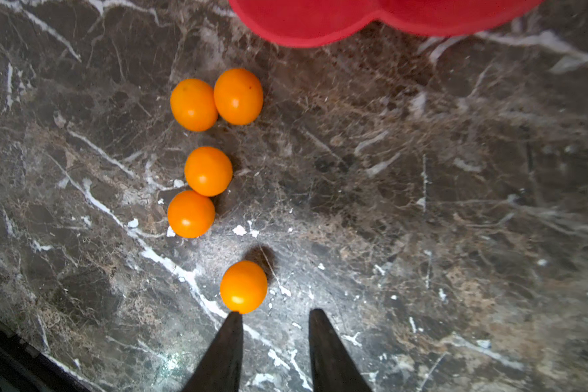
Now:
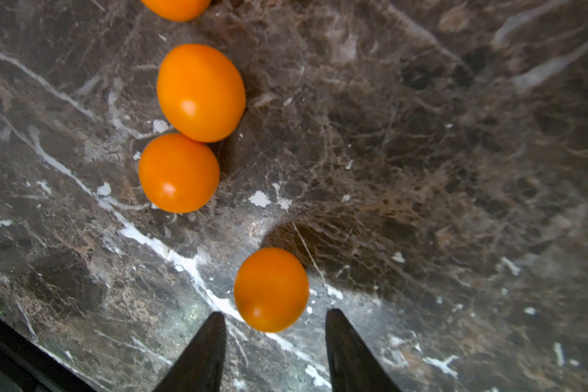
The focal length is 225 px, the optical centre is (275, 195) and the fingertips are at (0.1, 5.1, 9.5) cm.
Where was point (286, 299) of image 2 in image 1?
[255, 298]
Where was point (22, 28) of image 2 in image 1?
[93, 119]
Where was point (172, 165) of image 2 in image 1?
[189, 209]
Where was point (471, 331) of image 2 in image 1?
[365, 313]
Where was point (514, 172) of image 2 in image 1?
[373, 216]
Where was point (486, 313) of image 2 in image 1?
[372, 300]
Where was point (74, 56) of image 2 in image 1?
[126, 139]
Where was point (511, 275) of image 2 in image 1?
[381, 275]
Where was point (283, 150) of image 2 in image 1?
[254, 201]
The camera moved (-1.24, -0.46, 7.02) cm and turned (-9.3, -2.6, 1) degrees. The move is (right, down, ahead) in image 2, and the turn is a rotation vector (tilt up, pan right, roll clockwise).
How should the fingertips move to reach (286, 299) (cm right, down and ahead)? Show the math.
Same point in image 1: (255, 298)
Lens distortion: small, but non-square pixels can throw off triangulation
Estimated depth ≈ 8.9 cm
Right of the camera ≈ 0.4 cm
Down from the camera ≈ 3.9 cm
From the fingertips = (right, down, depth) - fingertips = (0.4, 3.9, 8.9) - (0.1, 5.1, 9.5) = (0.3, -1.2, -0.6) cm
If I closed now, would that point be between the fingertips? maybe
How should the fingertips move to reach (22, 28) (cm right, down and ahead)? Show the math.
Same point in image 1: (93, 119)
Lens distortion: small
Corrected for the turn = (93, 119) rotated by (9.3, 2.6, -1) degrees = (96, 83)
Parallax in x = 96 - 22 = 74 px
Pixels from centre = 96 - 275 = -179 px
Depth = (focal length · move right - pixels from centre · move ahead) / parallax = (225 · (-1.24) - (-179) · 7.02) / 74 = (-279 - (-1256.58)) / 74 = 977.58 / 74 = 13.2 cm
Right of the camera ≈ -14.9 cm
Down from the camera ≈ -9.1 cm
From the fingertips = (right, down, depth) - fingertips = (-14.9, -9.1, 13.2) - (0.1, 5.1, 9.5) = (-15.0, -14.2, 3.7) cm
If I closed now, would that point be between the fingertips? no
